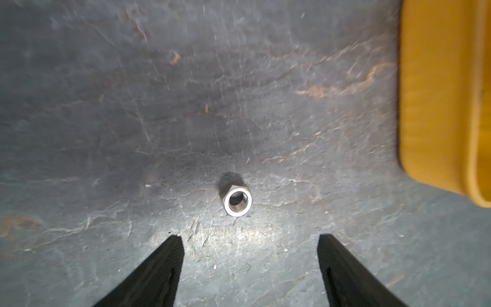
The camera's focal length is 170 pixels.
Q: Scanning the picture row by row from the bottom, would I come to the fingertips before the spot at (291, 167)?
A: Yes.
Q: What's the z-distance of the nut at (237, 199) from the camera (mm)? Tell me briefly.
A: It's 149 mm away.
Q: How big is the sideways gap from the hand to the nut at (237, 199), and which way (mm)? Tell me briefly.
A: Approximately 8 mm to the left.
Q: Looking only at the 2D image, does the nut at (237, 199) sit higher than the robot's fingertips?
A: Yes.
